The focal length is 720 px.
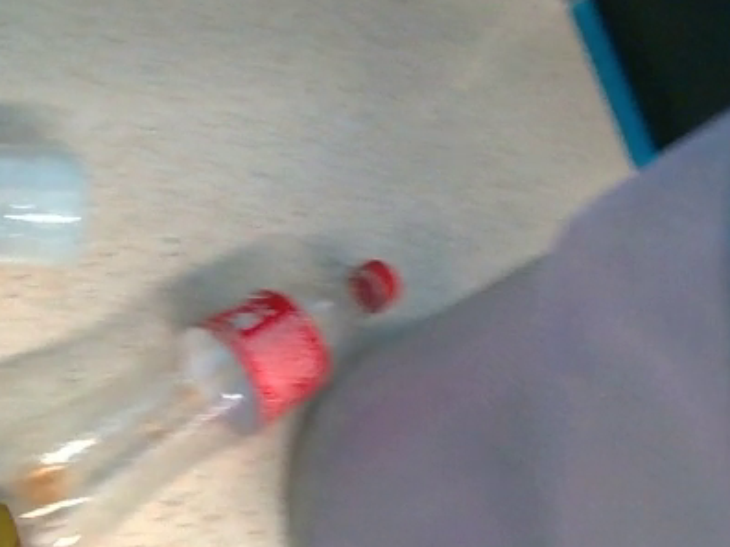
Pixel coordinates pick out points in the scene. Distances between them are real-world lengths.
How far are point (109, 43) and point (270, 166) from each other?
0.389 feet

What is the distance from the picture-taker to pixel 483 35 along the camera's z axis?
2.113ft

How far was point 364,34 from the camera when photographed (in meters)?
0.55

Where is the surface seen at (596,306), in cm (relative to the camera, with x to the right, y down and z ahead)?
(6.9, 1.0, 21.5)

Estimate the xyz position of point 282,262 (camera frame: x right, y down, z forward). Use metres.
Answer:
(-0.051, -0.007, 0.442)

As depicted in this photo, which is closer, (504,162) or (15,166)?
(15,166)

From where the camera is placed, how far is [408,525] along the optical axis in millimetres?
305

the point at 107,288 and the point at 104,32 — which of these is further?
the point at 104,32

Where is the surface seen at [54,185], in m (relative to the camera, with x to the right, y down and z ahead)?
(-0.137, -0.039, 0.315)

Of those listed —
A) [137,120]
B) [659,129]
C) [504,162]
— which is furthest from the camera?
[659,129]

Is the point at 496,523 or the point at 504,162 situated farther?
the point at 504,162

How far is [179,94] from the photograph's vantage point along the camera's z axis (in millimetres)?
438

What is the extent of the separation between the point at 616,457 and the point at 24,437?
10.31 inches

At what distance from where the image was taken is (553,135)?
0.66 meters

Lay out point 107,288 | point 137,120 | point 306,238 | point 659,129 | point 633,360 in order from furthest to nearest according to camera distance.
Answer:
point 659,129, point 306,238, point 137,120, point 107,288, point 633,360

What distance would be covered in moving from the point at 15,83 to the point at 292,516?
277 millimetres

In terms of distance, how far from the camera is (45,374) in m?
0.34

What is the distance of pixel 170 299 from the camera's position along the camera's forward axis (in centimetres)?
39.2

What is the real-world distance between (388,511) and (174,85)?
28.1cm

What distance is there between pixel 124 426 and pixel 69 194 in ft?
0.39

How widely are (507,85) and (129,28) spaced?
0.34m

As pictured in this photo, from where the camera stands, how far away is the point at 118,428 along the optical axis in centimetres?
35.3

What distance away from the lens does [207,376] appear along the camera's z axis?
342 millimetres
